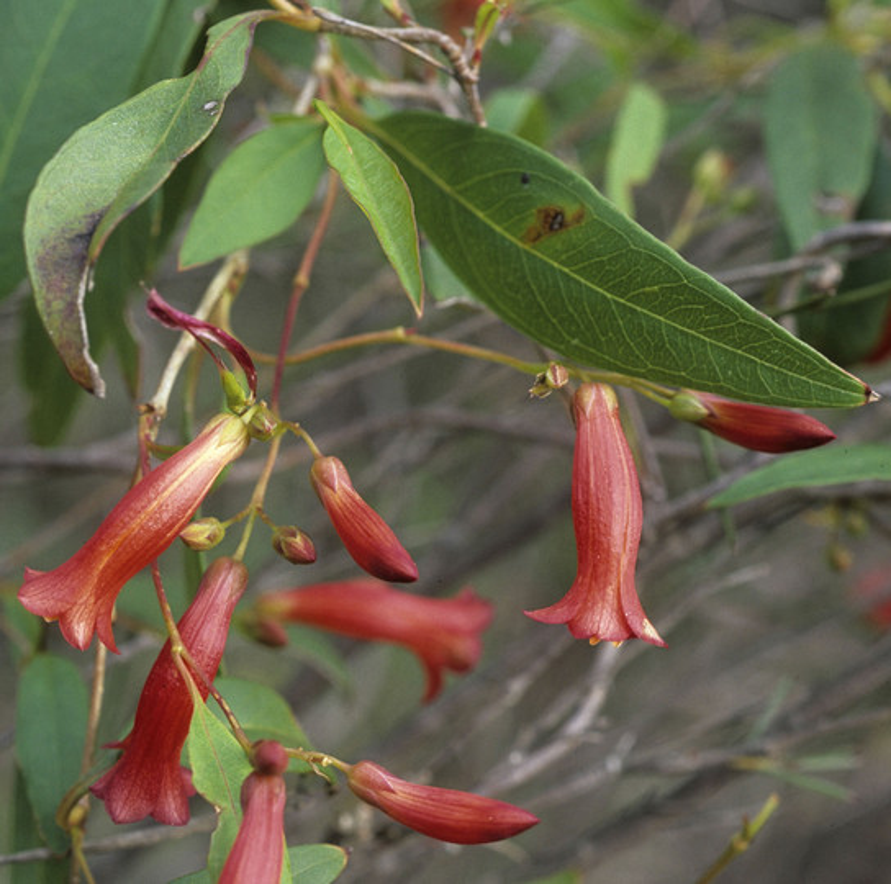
the flower bud near column 438, row 807 size along longest axis = 2.4 cm
the flower tube near column 172, row 709 end-to-end length = 3.8 cm
the elongated green leaf near column 595, row 270 length estimate = 7.7 cm
the elongated green leaf near column 595, row 270 physical width = 2.0 cm
the flower bud near column 438, row 807 span across = 0.6 cm
